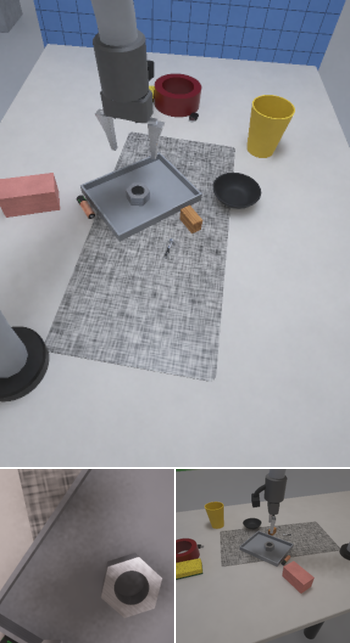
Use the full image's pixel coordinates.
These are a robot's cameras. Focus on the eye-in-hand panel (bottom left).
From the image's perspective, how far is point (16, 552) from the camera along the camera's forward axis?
21.1 centimetres

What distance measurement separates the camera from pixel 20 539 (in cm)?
21.0

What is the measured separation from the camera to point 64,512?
0.655ft

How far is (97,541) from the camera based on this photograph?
0.20m

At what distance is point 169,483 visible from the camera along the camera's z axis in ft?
0.63

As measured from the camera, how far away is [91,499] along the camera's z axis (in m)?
0.20
